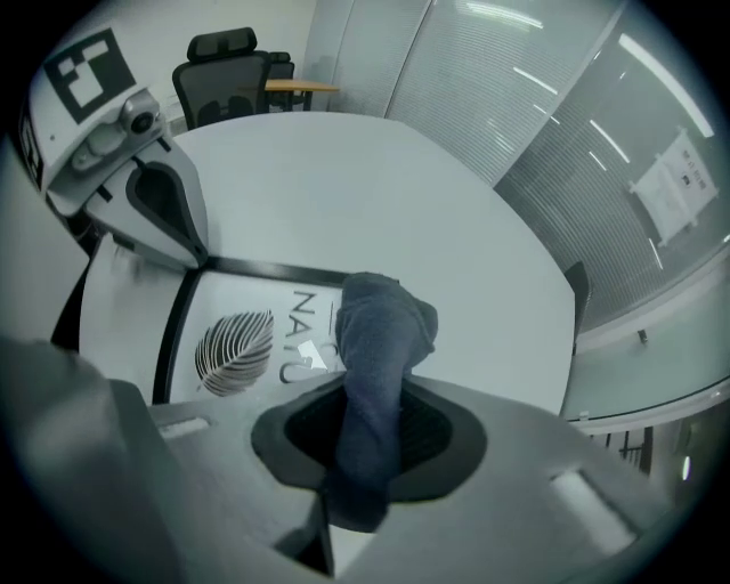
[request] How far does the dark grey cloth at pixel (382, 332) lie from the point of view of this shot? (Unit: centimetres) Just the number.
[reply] 9.5
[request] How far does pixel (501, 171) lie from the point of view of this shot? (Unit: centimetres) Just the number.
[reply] 75.3
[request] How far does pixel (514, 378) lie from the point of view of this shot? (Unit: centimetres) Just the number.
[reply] 16.8
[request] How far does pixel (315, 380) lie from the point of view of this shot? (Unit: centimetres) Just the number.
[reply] 11.7
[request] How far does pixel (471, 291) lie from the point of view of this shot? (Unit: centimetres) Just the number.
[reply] 21.0
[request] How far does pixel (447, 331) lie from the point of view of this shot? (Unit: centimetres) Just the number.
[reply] 17.3
